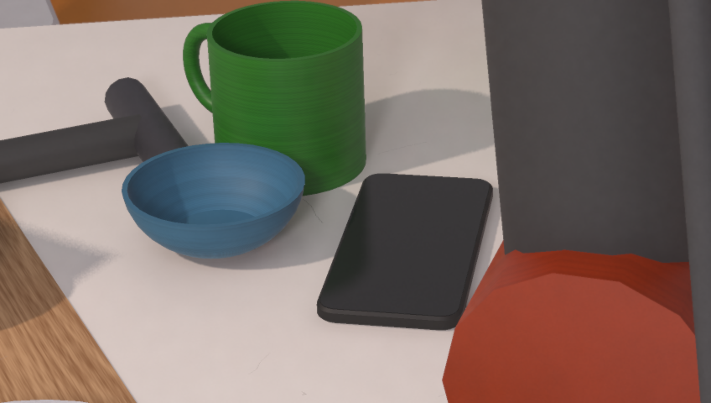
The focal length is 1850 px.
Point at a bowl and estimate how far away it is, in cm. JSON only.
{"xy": [214, 197], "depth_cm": 103.6}
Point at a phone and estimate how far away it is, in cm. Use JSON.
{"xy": [407, 253], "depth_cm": 97.4}
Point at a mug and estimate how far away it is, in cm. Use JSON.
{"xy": [287, 91], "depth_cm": 102.1}
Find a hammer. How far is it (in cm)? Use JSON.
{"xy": [96, 139], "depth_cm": 107.6}
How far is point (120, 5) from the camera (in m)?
3.164
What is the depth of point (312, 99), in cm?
102.6
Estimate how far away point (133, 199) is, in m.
1.001
